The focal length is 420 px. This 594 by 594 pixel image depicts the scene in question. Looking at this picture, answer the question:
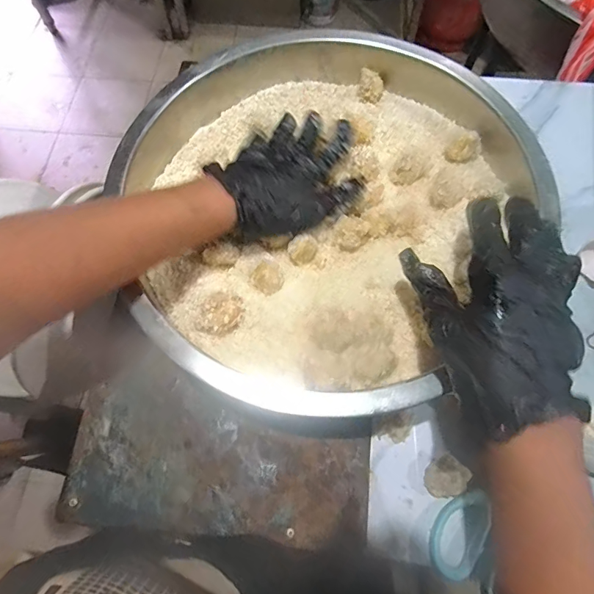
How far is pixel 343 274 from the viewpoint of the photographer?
37.5 centimetres

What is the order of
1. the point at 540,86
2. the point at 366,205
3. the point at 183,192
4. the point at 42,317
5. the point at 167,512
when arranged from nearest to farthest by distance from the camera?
1. the point at 42,317
2. the point at 183,192
3. the point at 167,512
4. the point at 366,205
5. the point at 540,86

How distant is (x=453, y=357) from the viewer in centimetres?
25.9

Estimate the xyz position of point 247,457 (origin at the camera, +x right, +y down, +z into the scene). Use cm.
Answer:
(-4.1, 13.2, 35.6)

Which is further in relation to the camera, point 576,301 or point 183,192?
point 576,301

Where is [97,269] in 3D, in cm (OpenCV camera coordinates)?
(-13.0, -1.8, 27.5)

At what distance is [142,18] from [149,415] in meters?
2.13

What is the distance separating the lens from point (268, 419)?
0.37 metres

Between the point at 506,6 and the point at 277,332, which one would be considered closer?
the point at 277,332

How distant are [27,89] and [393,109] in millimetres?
1861

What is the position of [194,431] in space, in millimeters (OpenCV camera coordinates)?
(-87, 114, 366)

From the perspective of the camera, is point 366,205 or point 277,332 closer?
point 277,332

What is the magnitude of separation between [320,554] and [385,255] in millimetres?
246

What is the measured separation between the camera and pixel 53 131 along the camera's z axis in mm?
1681

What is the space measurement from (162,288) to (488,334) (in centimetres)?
26.3

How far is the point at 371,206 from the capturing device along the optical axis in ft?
1.28

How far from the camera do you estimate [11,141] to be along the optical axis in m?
1.65

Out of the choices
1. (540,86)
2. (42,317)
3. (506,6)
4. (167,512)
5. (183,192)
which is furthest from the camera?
(506,6)

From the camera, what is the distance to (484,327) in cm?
25.4

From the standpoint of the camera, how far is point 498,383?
239 millimetres

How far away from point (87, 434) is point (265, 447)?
15.1cm

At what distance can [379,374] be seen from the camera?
32.5 centimetres

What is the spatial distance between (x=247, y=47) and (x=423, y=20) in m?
1.61
